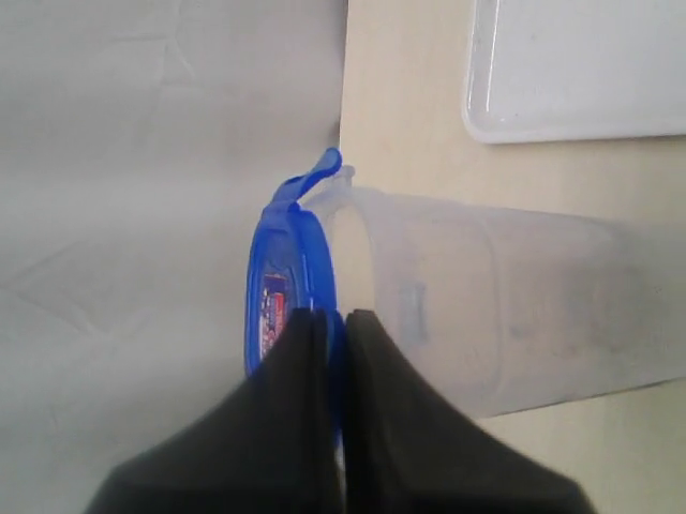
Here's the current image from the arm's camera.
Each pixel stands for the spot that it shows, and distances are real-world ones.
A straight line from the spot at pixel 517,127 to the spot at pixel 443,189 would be 9 cm long.
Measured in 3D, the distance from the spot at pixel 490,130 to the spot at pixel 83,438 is 44 cm.
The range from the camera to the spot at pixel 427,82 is 43 cm.
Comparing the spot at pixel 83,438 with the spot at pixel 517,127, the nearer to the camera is the spot at pixel 517,127.
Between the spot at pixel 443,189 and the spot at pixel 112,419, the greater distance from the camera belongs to the spot at pixel 112,419.
